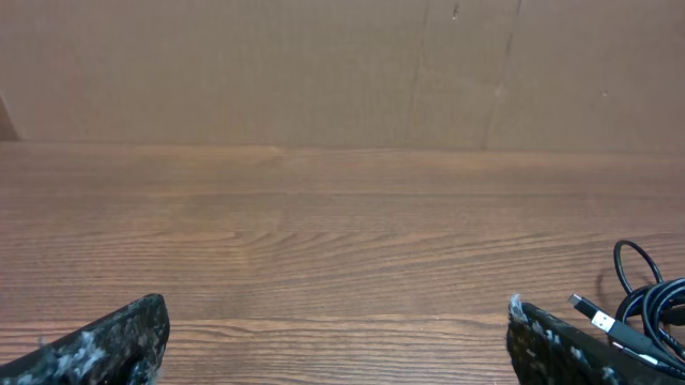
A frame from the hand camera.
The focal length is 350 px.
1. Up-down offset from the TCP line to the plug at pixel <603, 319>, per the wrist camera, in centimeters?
13.6 cm down
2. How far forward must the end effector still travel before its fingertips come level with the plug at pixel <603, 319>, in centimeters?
roughly 12.9 cm
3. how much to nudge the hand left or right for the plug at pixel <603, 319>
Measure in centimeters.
20.5 cm right
